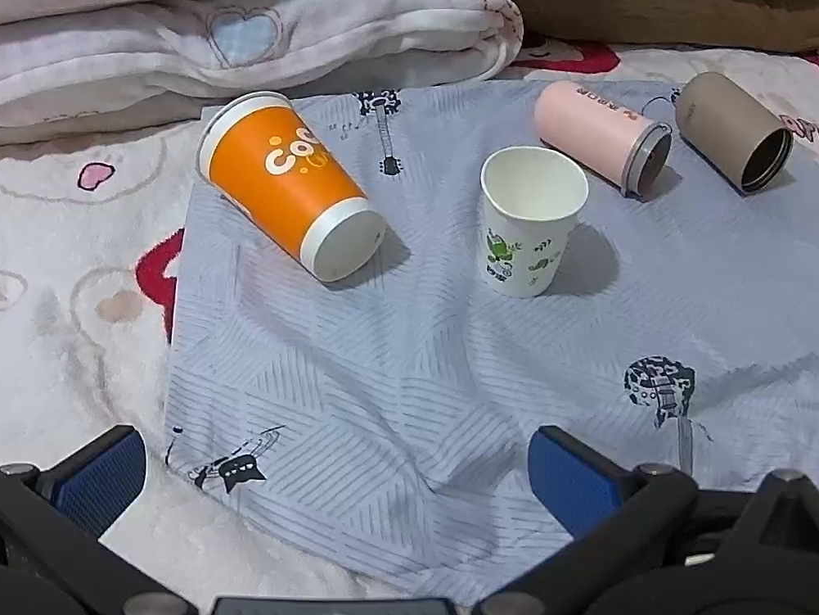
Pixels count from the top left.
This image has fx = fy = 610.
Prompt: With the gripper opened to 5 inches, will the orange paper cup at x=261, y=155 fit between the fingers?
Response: yes

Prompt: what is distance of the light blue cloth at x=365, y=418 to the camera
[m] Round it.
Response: 0.33 metres

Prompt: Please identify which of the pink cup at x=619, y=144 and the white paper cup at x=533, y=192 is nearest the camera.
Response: the white paper cup

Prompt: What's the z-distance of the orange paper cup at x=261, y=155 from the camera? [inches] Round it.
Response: 16 inches

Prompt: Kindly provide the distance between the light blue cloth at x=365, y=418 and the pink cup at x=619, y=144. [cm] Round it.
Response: 29 centimetres

